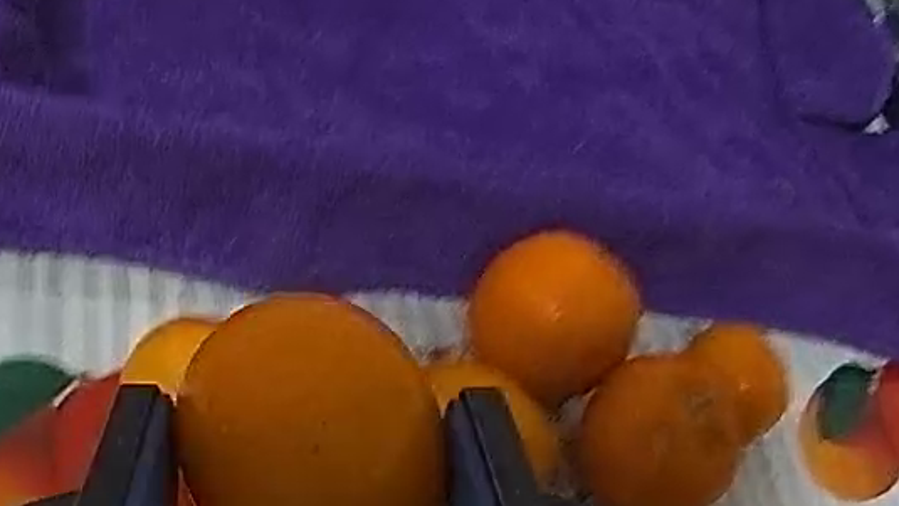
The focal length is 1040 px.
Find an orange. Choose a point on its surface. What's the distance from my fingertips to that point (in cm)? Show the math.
Where the fingertips would meet: pixel (310, 424), depth ≈ 13.1 cm
Orange: pixel (310, 446), depth ≈ 11.1 cm
Ahead = object depth - fingertip depth = 11.1 - 13.1 = -2.0 cm
Right of the fingertips ≈ 0.0 cm
Down from the fingertips ≈ -0.3 cm
Total distance = sqrt(ahead^2 + right^2 + down^2) = sqrt((-2.0)^2 + 0.0^2 + (-0.3)^2) = 2.0 cm
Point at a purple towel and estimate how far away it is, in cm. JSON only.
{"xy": [273, 14], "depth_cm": 31.4}
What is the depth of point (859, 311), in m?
0.290
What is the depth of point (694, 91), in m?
0.355
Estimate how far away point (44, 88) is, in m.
0.239
